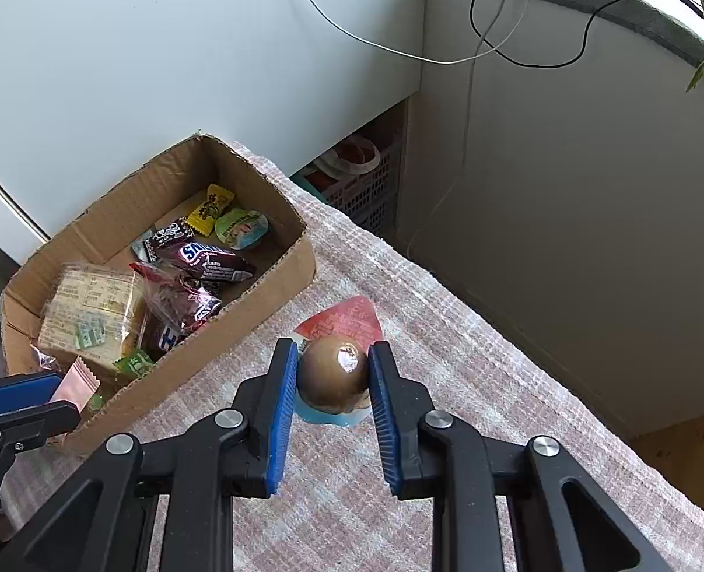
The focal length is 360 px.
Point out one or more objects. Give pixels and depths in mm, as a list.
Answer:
- blister-packed sweet (333, 367): 114 mm
- worktop (384, 533): 194 mm

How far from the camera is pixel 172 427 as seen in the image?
227mm

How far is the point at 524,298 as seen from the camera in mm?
749

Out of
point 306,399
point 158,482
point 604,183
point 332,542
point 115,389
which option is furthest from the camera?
point 604,183

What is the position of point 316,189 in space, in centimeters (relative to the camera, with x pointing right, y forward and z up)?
(-6.5, 64.8, 17.8)

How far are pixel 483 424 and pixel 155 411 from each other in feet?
0.779

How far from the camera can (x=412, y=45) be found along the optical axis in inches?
19.50

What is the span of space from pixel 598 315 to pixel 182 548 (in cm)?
76.0

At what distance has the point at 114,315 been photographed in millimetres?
220

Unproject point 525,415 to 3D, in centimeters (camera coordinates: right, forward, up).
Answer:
(12.4, 22.4, -9.3)

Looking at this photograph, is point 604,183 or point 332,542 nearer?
point 332,542

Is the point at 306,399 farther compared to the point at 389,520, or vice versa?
the point at 389,520

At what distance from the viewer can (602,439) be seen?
8.15 inches

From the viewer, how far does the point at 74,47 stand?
17.7 cm

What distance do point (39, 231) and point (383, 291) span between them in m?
0.338

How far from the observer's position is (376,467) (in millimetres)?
215

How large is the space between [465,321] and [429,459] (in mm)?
199

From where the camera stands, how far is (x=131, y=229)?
0.295 m
